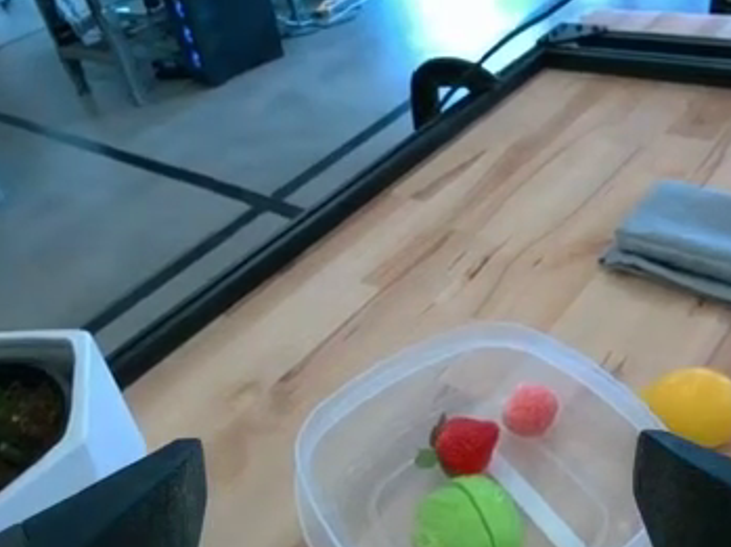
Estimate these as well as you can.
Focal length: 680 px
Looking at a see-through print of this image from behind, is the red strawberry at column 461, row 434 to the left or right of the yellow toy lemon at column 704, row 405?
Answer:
right
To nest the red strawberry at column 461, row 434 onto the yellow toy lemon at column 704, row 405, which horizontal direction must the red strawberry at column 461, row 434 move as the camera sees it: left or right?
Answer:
right
